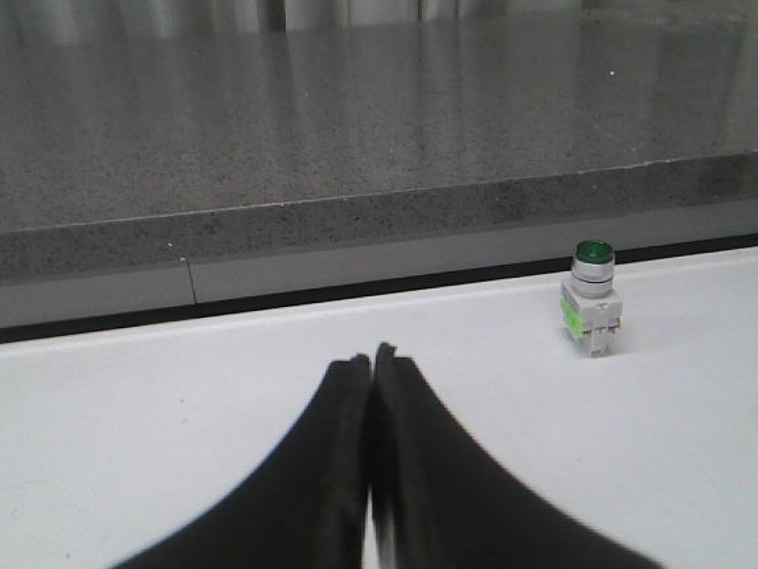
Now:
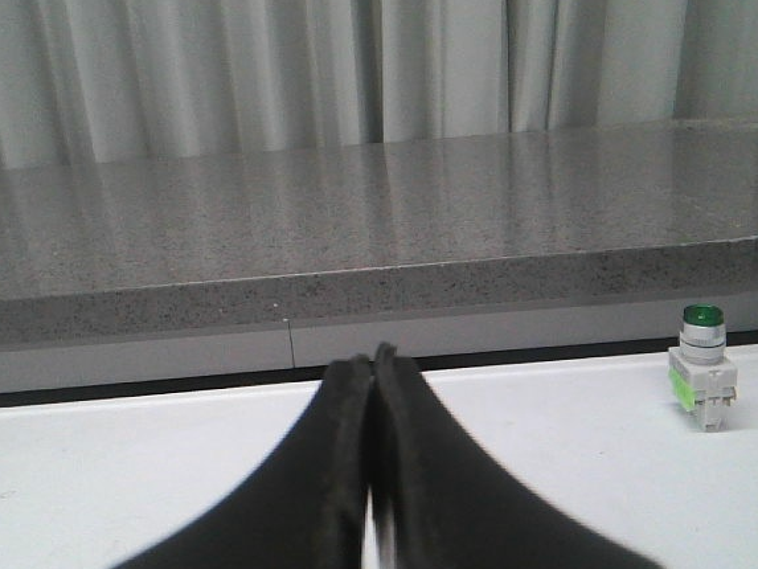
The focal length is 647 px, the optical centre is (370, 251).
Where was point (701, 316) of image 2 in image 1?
[593, 254]
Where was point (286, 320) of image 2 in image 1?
[183, 260]
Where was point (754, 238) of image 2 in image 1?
[647, 165]
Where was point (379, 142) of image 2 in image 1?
[280, 30]
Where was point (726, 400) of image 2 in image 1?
[611, 329]
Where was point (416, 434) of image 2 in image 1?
on the gripper
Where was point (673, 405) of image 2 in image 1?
[563, 330]
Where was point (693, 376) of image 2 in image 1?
[583, 309]
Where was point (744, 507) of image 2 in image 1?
[619, 434]
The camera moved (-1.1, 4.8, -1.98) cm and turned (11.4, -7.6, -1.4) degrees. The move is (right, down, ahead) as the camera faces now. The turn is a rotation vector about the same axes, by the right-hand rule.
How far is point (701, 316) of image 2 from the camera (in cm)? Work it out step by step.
In image 1: (593, 254)
Lens distortion: small
Without the rotation = (593, 254) rotated by (-11.4, 7.6, 1.4) degrees = (699, 396)
Shift in y = 396 - 316 = 80 px
Pixels from centre = 396 - 251 = 145 px
Depth = (focal length × move down - pixels from centre × move ahead) / shift = (647 × 4.8 - 145 × (-1.98)) / 80 = (3105.6 - (-287.1)) / 80 = 3392.7 / 80 = 42.4 cm
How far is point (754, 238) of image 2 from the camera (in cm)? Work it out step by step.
In image 1: (647, 165)
Lens distortion: small
Without the rotation = (647, 165) rotated by (-11.4, 7.6, 1.4) degrees = (754, 301)
Shift in y = 301 - 238 = 63 px
Pixels from centre = 301 - 251 = 50 px
Depth = (focal length × move down - pixels from centre × move ahead) / shift = (647 × 4.8 - 50 × (-1.98)) / 63 = (3105.6 - (-99)) / 63 = 3204.6 / 63 = 50.9 cm
